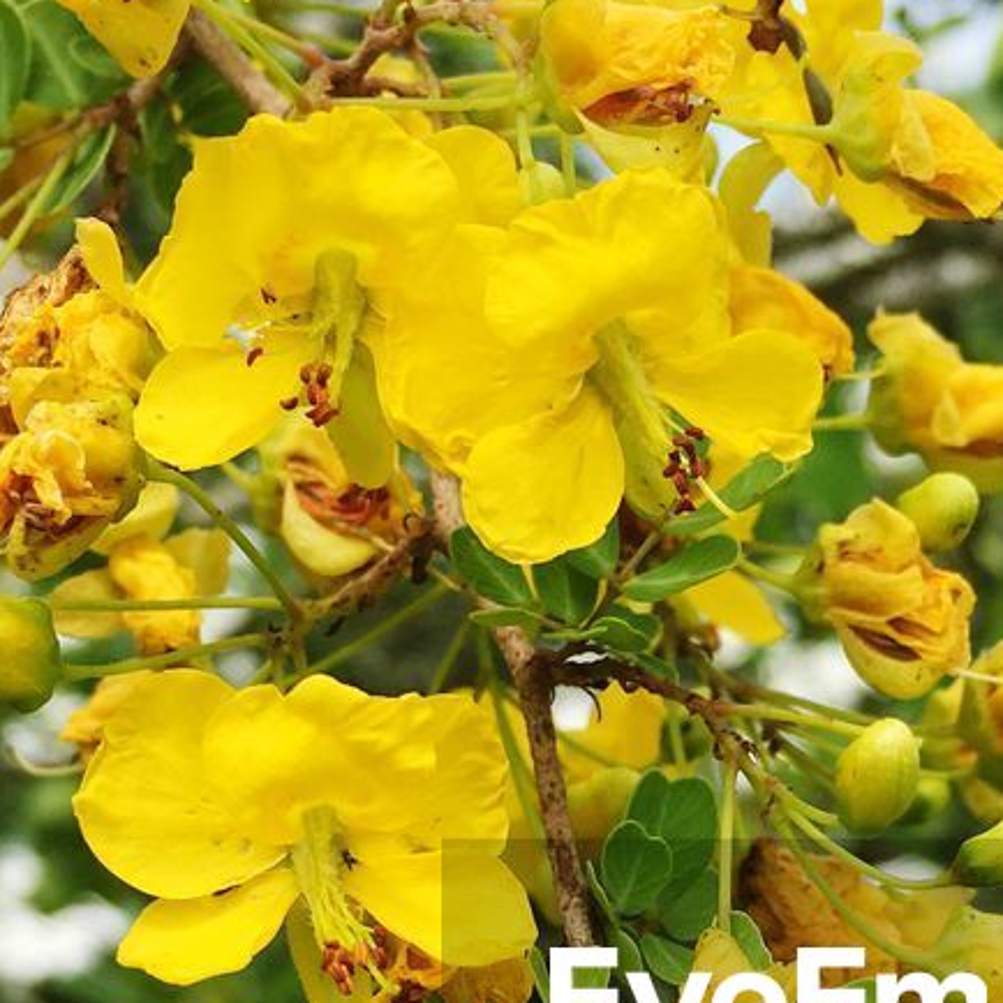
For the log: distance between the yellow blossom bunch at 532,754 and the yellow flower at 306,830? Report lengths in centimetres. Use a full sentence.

A straight line from the yellow blossom bunch at 532,754 to the yellow flower at 306,830 would be 1.7 cm long.

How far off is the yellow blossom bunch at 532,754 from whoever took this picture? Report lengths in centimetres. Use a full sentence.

In camera coordinates, the yellow blossom bunch at 532,754 has a depth of 26.2 cm.

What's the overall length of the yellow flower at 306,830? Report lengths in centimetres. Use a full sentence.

The longest side of the yellow flower at 306,830 is approximately 3.1 cm.

